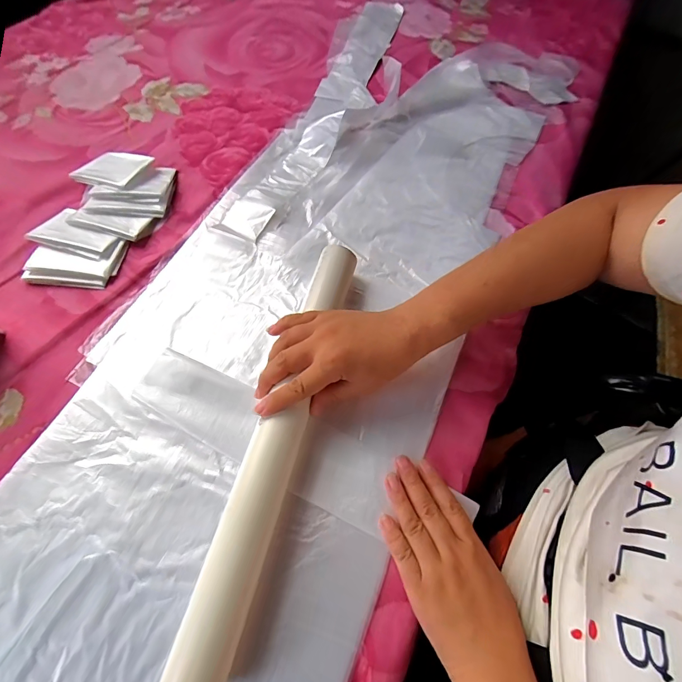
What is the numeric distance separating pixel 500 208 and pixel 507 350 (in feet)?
0.647

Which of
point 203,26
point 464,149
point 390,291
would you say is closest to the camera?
point 390,291

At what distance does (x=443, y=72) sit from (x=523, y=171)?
0.219 m

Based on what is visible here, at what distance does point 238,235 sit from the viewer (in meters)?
0.386

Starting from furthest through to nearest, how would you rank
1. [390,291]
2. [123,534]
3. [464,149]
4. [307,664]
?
1. [464,149]
2. [390,291]
3. [123,534]
4. [307,664]

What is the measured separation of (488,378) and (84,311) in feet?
1.340

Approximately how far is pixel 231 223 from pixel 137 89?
0.326 m

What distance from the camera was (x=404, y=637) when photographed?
251mm

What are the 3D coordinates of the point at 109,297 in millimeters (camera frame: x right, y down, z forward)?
(-240, -45, 358)

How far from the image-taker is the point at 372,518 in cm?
27.7

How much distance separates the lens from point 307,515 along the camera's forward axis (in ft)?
0.908

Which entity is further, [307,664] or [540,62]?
[540,62]

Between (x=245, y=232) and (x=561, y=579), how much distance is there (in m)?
0.418

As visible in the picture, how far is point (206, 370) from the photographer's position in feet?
1.038

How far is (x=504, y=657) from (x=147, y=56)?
850 mm

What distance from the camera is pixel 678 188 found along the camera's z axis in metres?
0.258

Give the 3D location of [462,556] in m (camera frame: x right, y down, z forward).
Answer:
(0.091, 0.161, 0.258)

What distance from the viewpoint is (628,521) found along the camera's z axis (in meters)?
0.198

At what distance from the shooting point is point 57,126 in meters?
0.468

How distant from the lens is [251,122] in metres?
0.494

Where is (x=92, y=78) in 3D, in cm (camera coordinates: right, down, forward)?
(-37.7, -39.8, 52.4)

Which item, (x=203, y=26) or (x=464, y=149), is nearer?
(x=464, y=149)

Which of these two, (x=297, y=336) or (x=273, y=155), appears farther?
(x=273, y=155)
